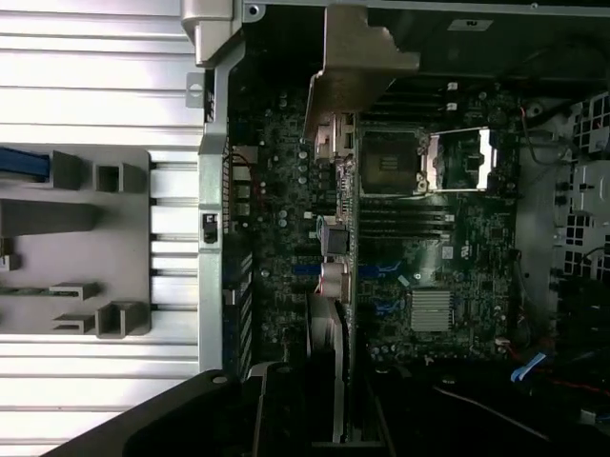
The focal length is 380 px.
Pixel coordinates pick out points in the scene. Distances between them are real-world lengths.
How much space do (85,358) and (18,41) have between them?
1.180 feet

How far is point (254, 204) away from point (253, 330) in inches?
5.42

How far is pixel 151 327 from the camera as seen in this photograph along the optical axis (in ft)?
1.395

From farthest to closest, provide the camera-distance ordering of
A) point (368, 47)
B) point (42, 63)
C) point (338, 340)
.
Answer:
point (42, 63) > point (338, 340) > point (368, 47)

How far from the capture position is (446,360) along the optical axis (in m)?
0.415

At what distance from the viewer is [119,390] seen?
42.8 centimetres

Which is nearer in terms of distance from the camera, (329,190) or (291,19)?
(291,19)

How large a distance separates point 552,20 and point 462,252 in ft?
0.742

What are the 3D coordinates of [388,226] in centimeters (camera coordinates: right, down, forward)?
(9.1, -0.8, 40.4)

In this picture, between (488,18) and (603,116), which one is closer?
(488,18)

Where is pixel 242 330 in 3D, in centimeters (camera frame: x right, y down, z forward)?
(-5.4, 8.6, 32.8)

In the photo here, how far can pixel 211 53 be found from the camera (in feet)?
0.817

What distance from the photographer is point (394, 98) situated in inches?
15.62

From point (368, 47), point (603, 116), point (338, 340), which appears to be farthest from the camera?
point (603, 116)

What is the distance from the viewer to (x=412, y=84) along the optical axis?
0.396 meters

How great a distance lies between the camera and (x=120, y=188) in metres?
0.374

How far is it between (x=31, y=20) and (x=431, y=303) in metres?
0.532

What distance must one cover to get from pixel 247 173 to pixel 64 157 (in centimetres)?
19.3

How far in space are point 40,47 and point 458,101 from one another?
1.502ft

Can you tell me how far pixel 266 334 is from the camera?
0.410 metres

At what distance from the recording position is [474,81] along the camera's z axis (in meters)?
0.394

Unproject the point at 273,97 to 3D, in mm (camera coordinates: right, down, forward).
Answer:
(-33, -143, 395)

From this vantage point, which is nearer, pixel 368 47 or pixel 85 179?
pixel 368 47
